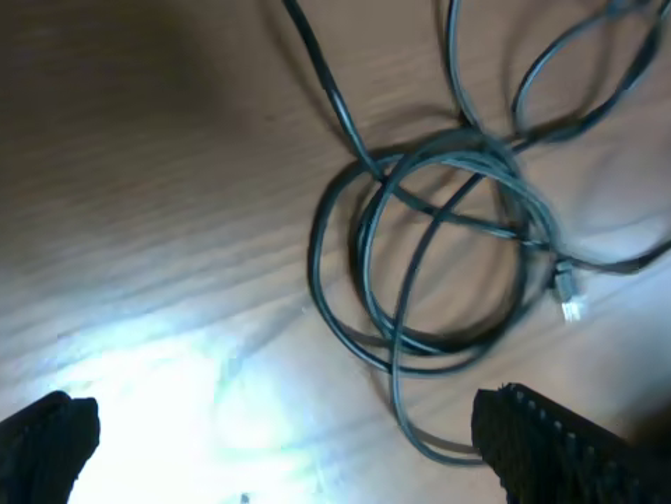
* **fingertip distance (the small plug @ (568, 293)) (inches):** 8.9
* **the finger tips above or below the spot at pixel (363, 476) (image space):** above
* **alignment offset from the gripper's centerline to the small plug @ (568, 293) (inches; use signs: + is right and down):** [6.3, 2.4]
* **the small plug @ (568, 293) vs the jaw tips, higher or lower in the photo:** higher
